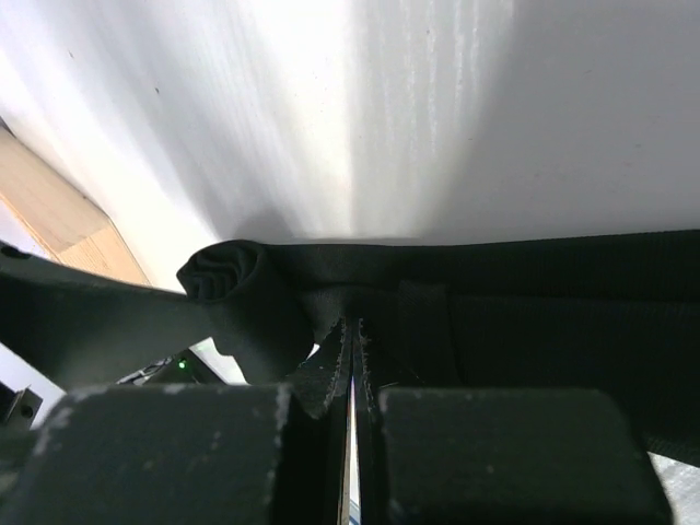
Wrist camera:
<question>Depth reading at the spot at pixel (x=562, y=479)?
(1) 3 centimetres
(2) 2 centimetres</question>
<answer>1</answer>
<question>Depth reading at the spot at pixel (x=679, y=433)?
(1) 18 centimetres
(2) 4 centimetres
(3) 8 centimetres
(4) 2 centimetres</question>
<answer>3</answer>
<question>Depth reading at the spot at pixel (x=96, y=279)?
(1) 10 centimetres
(2) 17 centimetres
(3) 5 centimetres
(4) 30 centimetres</question>
<answer>2</answer>
<question>Depth reading at the spot at pixel (x=382, y=325)?
(1) 42 centimetres
(2) 13 centimetres
(3) 24 centimetres
(4) 8 centimetres</question>
<answer>2</answer>
<question>Depth reading at the spot at pixel (x=574, y=310)?
(1) 5 centimetres
(2) 8 centimetres</question>
<answer>2</answer>
<question>Depth reading at the spot at pixel (x=578, y=345)?
(1) 6 centimetres
(2) 19 centimetres
(3) 9 centimetres
(4) 13 centimetres</question>
<answer>3</answer>
